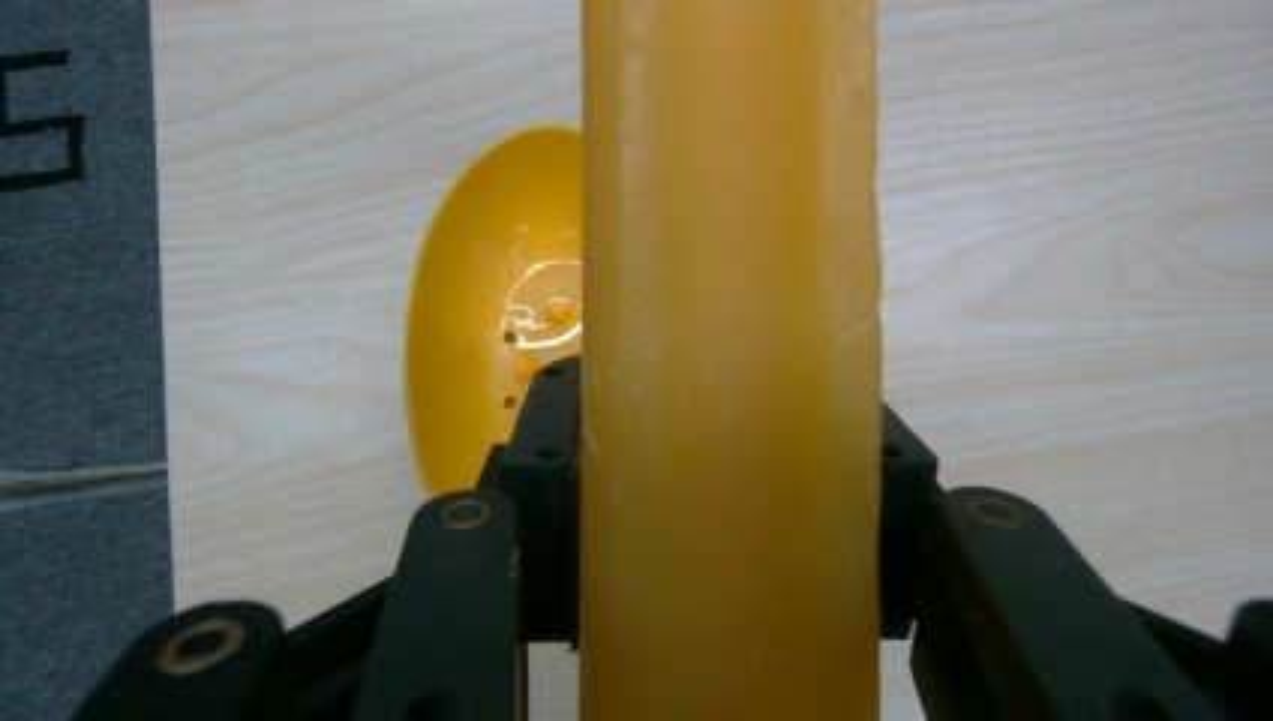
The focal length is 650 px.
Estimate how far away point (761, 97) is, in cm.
6.4
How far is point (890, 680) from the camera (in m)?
0.217
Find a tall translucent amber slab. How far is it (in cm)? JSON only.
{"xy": [731, 247], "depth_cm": 6.5}
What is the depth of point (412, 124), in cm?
24.7
